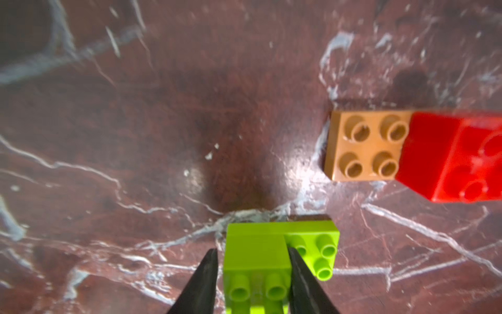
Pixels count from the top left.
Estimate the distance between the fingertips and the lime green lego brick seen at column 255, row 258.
1.3 centimeters
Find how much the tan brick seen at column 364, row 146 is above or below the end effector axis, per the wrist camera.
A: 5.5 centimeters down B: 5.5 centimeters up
B
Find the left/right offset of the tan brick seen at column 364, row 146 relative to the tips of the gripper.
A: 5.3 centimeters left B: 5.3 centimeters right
B
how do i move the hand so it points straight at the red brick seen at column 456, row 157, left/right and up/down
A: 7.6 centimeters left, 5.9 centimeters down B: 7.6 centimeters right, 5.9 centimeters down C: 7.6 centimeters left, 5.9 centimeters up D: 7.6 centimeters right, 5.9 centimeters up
D
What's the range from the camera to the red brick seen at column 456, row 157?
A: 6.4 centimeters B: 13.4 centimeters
A
